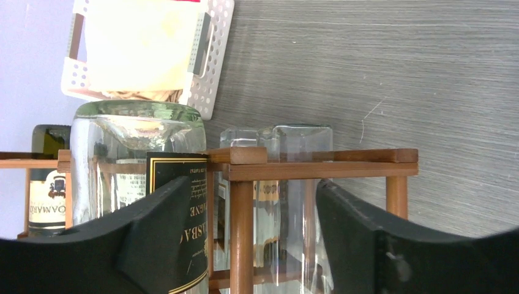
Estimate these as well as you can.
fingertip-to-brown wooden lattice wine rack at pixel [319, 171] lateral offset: Right by 0.04 m
